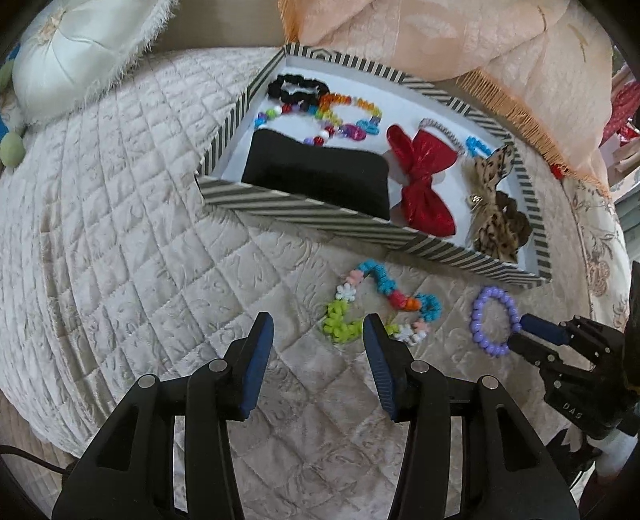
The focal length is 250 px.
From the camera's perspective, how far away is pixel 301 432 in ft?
0.416

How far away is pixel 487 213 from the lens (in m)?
0.194

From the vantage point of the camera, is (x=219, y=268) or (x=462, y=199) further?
(x=462, y=199)

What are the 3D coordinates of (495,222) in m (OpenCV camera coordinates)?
(0.168, -0.037, 0.185)

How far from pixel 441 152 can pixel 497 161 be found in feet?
0.250

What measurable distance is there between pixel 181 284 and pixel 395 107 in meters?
0.288

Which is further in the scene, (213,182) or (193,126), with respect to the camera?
(193,126)

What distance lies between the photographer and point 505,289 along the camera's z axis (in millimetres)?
191

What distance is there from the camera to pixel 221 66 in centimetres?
23.5

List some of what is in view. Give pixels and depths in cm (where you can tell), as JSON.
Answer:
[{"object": "quilted cream bedspread", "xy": [120, 224], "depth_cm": 15.0}, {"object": "red satin bow", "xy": [424, 180], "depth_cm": 18.2}, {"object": "multicoloured curly bead bracelet", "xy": [384, 306]}, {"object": "black scrunchie", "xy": [296, 90]}, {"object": "black velvet cushion", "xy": [316, 172], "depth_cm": 15.3}, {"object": "leopard-print bow", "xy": [494, 208], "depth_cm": 19.4}]

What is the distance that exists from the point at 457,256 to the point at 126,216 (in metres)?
0.260

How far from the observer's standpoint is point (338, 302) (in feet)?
0.509

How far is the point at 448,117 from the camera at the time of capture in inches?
10.17

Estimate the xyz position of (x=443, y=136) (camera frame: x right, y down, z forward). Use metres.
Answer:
(0.153, -0.152, 0.243)

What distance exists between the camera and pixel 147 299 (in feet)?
0.450

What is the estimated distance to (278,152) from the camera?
0.150 metres

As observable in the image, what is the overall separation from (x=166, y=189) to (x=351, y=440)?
229 millimetres
